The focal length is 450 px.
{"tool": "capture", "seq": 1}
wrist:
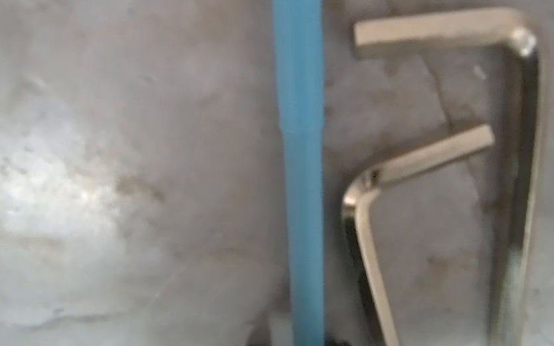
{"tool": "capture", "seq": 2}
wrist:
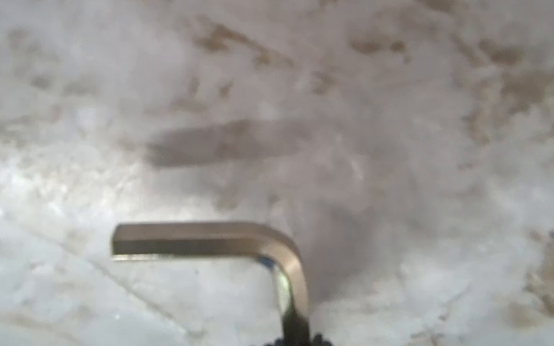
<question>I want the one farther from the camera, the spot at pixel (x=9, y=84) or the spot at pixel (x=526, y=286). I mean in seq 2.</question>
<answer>The spot at pixel (x=526, y=286)</answer>
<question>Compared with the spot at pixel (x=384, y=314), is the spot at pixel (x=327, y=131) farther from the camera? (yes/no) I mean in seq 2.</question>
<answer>No</answer>
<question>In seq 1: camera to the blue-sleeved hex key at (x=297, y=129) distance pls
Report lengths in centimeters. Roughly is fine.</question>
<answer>7 centimetres</answer>
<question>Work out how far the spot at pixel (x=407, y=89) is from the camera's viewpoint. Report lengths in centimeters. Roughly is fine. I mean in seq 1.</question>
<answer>7 centimetres</answer>
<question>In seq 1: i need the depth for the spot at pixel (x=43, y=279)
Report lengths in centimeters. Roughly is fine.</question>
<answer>9 centimetres</answer>
